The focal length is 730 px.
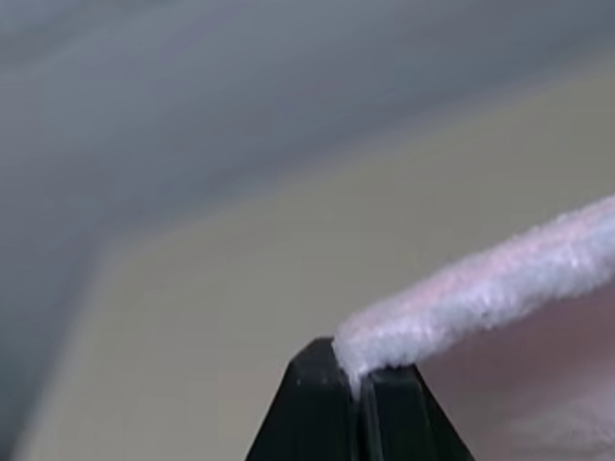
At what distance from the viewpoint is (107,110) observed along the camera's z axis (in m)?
1.197

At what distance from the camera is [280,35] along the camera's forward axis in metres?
1.161

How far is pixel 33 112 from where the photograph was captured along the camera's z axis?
1.189 metres

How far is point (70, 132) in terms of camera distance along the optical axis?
1.211 m

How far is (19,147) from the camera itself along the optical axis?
47.78 inches

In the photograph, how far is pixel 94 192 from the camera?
1.263 meters

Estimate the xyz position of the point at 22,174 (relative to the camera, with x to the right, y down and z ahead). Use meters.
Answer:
(-0.491, -0.095, 1.237)

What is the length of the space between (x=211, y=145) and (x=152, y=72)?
0.153 m

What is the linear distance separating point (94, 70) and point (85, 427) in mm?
716

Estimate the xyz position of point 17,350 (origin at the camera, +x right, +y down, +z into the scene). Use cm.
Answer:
(-58.0, 24.0, 140.7)

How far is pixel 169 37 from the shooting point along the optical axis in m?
1.150

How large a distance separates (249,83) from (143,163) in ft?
0.754

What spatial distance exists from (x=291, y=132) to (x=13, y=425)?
87.5cm

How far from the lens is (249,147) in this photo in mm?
1246

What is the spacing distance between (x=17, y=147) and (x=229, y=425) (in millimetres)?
852

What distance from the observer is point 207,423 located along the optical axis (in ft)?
1.802

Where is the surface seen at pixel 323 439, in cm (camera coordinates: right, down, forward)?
(0.2, 2.6, 8.9)
